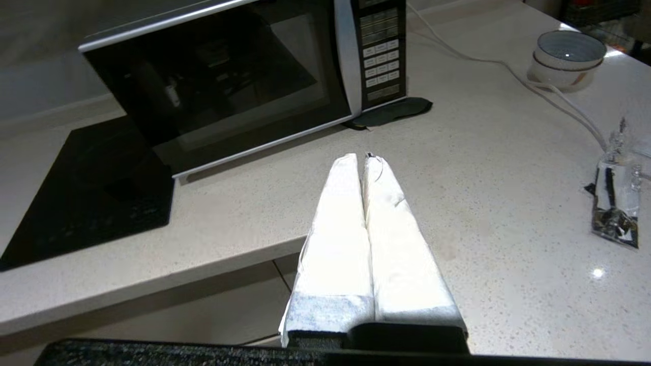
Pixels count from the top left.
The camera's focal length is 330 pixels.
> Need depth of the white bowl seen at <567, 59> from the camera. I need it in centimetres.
56.7 centimetres
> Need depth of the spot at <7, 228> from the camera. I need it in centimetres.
68.1 centimetres
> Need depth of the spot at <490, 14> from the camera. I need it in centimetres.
85.3 centimetres
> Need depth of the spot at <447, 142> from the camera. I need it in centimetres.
58.7 centimetres
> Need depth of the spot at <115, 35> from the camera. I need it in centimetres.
43.2 centimetres
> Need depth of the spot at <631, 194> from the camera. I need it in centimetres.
45.4 centimetres
